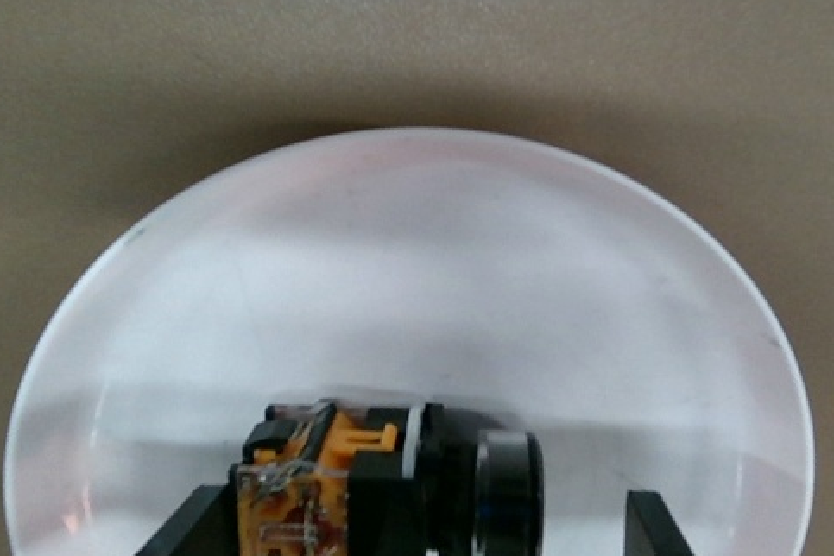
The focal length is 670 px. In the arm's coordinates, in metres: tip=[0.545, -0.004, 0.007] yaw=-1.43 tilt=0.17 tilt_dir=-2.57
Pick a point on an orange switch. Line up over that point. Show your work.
Orange switch: pixel (380, 496)
Going straight down, the gripper lands at: (434, 506)
Offset right in the picture ≈ -0.011 m
Offset up in the picture ≈ 0.016 m
Picture right, in the arm's axes = (cos(yaw), sin(yaw)) = (cos(-1.43), sin(-1.43)) = (0.140, -0.990)
Picture up, in the arm's axes = (-sin(yaw), cos(yaw)) = (0.990, 0.140)
Move = offset right × picture right + offset up × picture up = -0.011 × (0.140, -0.990) + 0.016 × (0.990, 0.140) = (0.014, 0.013) m
Target = tip + move = (0.545, -0.004) + (0.014, 0.013) = (0.559, 0.009) m
Length of the move = √(0.014² + 0.013²) = 0.019 m
Lined up already (within 0.02 m)? 0.019 < 0.02, so yes
